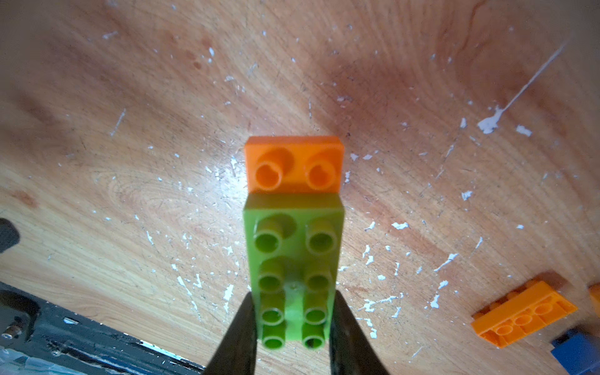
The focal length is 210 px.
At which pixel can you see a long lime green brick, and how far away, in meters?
(293, 259), 0.075 meters

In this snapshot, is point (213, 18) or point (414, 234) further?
point (414, 234)

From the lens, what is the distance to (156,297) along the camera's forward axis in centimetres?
19.8

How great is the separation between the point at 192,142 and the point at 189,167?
0.016m

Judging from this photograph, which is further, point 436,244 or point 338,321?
point 436,244

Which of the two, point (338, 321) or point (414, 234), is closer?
point (338, 321)

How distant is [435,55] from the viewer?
0.350 ft

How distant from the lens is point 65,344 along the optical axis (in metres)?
0.241

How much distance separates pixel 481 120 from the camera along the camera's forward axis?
0.389 ft

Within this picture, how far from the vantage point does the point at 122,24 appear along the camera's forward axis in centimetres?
10.6

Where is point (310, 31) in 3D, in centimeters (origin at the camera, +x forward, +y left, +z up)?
(10.4, -0.8, 7.0)

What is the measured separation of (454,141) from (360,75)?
0.069m

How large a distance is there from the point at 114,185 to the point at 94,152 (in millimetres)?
23

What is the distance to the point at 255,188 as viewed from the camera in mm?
74

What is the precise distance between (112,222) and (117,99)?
91 mm

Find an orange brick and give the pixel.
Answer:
(293,162)

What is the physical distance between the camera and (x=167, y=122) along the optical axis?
127 mm

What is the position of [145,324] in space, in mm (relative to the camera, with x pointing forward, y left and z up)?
(218, 153, -138)

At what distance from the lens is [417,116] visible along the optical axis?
0.119 metres
